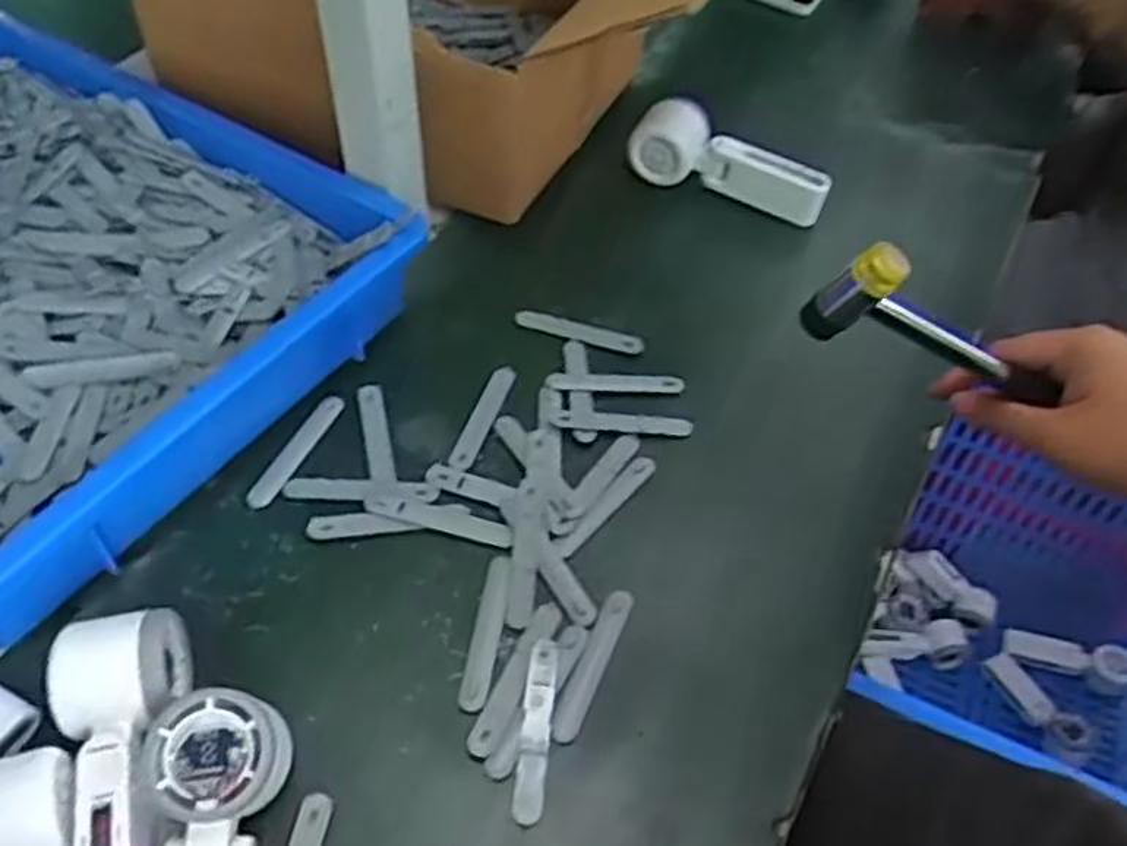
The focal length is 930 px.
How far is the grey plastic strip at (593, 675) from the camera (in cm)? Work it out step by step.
Edges: (623, 590), (557, 743)
True size ~ 9.4 cm
Apparent size = sqrt((623 - 557)**2 + (743 - 590)**2) = 167 px
Depth = focal length * true size / apparent size = 930 * 9.4 / 167 = 52.3 cm
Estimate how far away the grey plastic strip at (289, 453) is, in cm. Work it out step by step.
Edges: (338, 396), (251, 509)
True size ~ 9.2 cm
Apparent size = sqrt((338 - 251)**2 + (509 - 396)**2) = 143 px
Depth = focal length * true size / apparent size = 930 * 9.2 / 143 = 59.8 cm
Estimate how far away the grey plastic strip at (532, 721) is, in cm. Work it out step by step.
Edges: (545, 640), (524, 826)
True size ~ 10.0 cm
Apparent size = sqrt((545 - 524)**2 + (826 - 640)**2) = 187 px
Depth = focal length * true size / apparent size = 930 * 10.0 / 187 = 49.7 cm
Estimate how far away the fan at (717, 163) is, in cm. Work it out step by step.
Edges: (635, 125), (819, 216)
True size ~ 17.7 cm
Apparent size = sqrt((819 - 635)**2 + (216 - 125)**2) = 205 px
Depth = focal length * true size / apparent size = 930 * 17.7 / 205 = 80.3 cm
